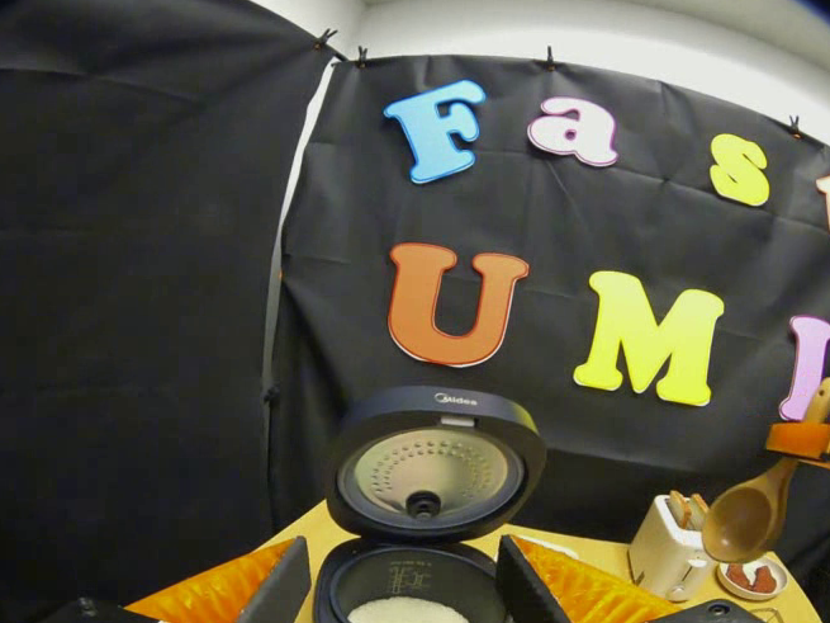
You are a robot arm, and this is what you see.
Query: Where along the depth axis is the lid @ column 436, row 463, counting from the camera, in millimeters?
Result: Approximately 398 millimeters.
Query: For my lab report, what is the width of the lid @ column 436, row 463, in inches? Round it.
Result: Approximately 8 inches.
